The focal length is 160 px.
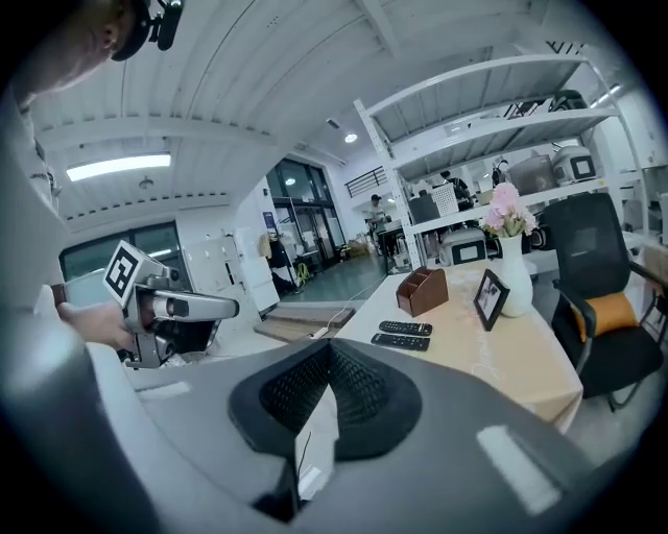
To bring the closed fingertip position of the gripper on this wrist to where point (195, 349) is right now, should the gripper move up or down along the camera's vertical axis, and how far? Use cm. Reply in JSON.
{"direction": "down", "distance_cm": 7.5}

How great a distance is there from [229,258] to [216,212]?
45.19 inches

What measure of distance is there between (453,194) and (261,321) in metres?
3.315

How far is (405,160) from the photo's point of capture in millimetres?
793

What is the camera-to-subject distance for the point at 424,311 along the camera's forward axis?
0.467 meters

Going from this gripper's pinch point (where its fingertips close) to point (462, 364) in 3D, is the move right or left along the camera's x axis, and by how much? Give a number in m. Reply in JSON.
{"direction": "right", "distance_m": 0.274}

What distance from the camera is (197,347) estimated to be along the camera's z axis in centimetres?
17.1

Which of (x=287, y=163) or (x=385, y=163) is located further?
(x=287, y=163)

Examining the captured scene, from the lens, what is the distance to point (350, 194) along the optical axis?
6544mm

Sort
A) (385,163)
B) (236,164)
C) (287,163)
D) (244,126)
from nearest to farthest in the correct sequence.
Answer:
(385,163)
(244,126)
(236,164)
(287,163)

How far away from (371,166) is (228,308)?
7.041 meters

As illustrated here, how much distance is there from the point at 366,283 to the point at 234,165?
300.4 centimetres

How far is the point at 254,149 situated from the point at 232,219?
1.681 m

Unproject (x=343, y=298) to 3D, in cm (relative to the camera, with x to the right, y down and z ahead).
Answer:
(18.8, 53.3, 223.1)

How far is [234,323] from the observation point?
2.504m

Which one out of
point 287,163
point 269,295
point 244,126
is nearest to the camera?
point 244,126

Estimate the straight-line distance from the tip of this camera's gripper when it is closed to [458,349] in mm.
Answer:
365

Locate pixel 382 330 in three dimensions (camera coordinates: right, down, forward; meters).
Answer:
(0.158, 0.209, 0.447)

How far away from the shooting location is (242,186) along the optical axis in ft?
9.178

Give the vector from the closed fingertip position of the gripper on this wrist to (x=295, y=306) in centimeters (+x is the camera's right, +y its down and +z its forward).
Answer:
(-62.5, 75.2, 266.7)

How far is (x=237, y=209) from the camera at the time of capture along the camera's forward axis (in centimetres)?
323.7

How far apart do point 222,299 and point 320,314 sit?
212.4 centimetres

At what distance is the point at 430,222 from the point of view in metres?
0.819

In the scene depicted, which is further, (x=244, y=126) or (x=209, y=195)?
(x=209, y=195)

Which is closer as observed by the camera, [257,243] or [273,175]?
[257,243]

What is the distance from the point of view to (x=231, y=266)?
8.606ft

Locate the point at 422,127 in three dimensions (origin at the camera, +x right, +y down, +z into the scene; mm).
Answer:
(829, -1217, 1059)
